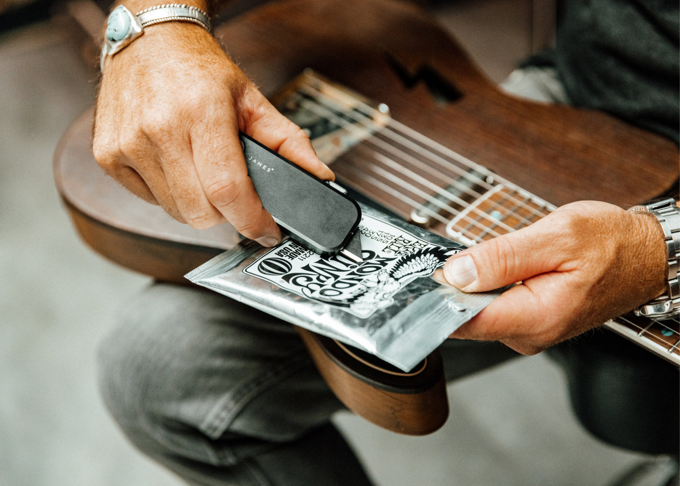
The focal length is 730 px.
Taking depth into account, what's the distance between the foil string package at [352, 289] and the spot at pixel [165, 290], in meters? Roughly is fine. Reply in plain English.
The 3D distance between the foil string package at [352, 289] and the spot at pixel [165, 290] comes to 0.17 m.
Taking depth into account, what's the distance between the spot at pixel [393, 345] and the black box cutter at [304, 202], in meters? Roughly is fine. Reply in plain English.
The 3D distance between the spot at pixel [393, 345] and the black box cutter at [304, 202] comes to 0.08 m.
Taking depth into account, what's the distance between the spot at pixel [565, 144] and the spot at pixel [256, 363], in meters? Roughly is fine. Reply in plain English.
The 3D distance between the spot at pixel [565, 144] and the spot at pixel [256, 363] comes to 0.21 m.
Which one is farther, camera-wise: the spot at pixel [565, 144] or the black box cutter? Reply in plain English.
Comparing the spot at pixel [565, 144] with the black box cutter, the object at greater depth is the spot at pixel [565, 144].
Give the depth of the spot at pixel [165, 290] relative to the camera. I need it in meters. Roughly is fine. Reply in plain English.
The picture puts the spot at pixel [165, 290] at a depth of 0.43 m.
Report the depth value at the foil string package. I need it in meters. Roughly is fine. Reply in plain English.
Along the camera's viewing axis, the foil string package is 0.29 m out.
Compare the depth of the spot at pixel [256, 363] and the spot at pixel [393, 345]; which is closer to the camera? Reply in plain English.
Between the spot at pixel [393, 345] and the spot at pixel [256, 363], the nearer to the camera turns out to be the spot at pixel [393, 345].
